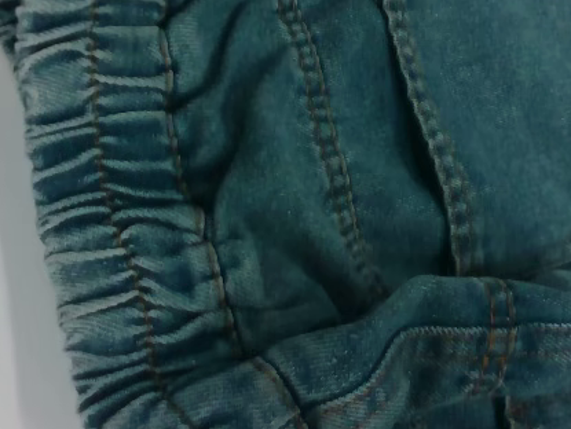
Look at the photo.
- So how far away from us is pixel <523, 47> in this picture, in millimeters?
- That's 303mm.
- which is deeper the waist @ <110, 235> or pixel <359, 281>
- The farther one is pixel <359, 281>.
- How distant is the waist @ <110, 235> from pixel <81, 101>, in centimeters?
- Roughly 3.4cm.
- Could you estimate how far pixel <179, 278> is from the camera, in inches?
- Somewhere near 8.2in.
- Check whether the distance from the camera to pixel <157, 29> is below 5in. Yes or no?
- no
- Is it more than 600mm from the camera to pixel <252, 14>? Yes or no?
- no
